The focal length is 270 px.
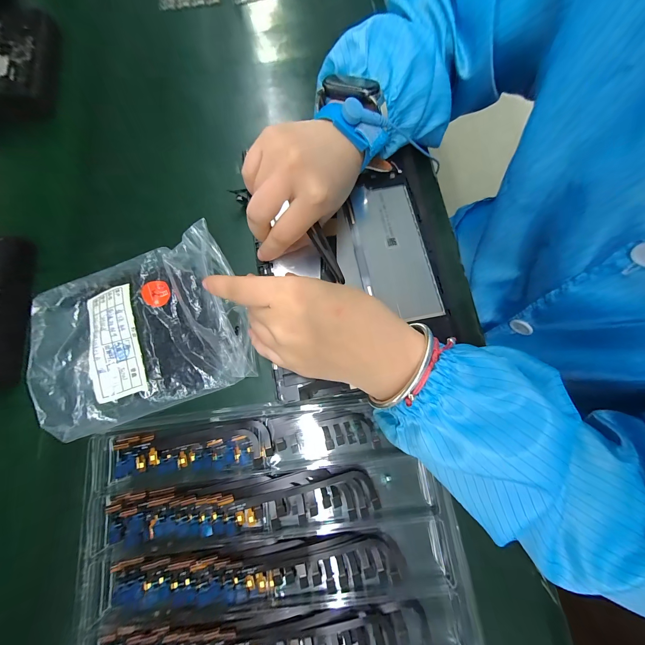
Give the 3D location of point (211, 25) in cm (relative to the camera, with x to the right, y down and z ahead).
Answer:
(-14.3, -38.3, 35.3)

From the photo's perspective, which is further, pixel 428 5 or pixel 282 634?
pixel 428 5

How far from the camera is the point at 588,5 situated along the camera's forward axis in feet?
0.49

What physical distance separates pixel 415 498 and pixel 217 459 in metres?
0.16

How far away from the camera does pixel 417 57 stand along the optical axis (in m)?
0.21

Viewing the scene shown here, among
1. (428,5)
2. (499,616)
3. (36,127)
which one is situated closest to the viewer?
(428,5)

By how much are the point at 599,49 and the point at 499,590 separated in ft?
1.47

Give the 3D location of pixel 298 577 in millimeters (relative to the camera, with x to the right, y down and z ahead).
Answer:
(-16, 177, 190)

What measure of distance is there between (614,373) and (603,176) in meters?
0.13

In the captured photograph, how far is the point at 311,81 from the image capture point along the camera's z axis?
12.77 inches

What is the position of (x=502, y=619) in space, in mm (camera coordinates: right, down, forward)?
(171, 281, 259)

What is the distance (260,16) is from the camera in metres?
0.36

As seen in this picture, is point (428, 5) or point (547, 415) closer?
point (547, 415)

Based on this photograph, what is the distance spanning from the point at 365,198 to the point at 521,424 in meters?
0.21

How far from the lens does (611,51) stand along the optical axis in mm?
150

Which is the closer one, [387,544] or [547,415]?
[547,415]

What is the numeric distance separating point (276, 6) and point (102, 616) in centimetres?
63.7

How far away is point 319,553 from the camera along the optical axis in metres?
0.19

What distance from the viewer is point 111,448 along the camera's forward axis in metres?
0.21

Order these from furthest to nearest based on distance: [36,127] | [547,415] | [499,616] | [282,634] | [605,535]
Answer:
[36,127] → [499,616] → [282,634] → [605,535] → [547,415]

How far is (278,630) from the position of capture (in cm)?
18.0

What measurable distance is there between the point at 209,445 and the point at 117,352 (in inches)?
4.17

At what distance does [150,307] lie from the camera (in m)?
0.24
